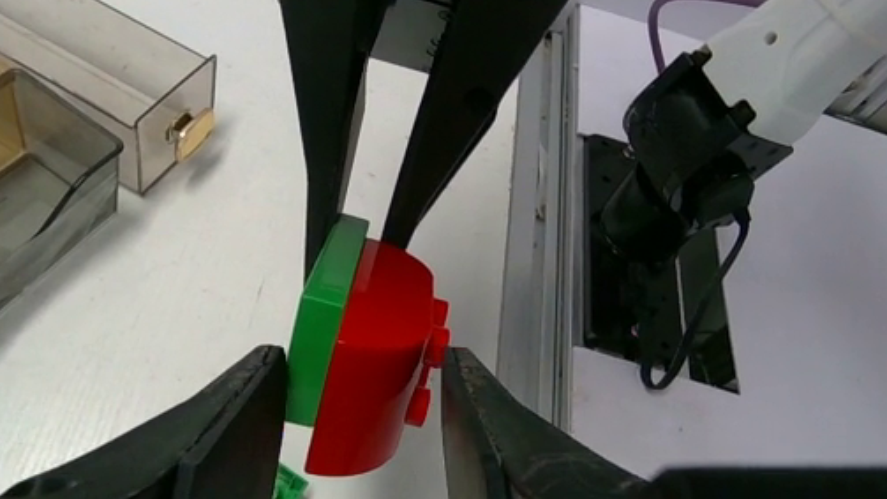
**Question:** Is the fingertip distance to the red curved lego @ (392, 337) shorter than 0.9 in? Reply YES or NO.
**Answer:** YES

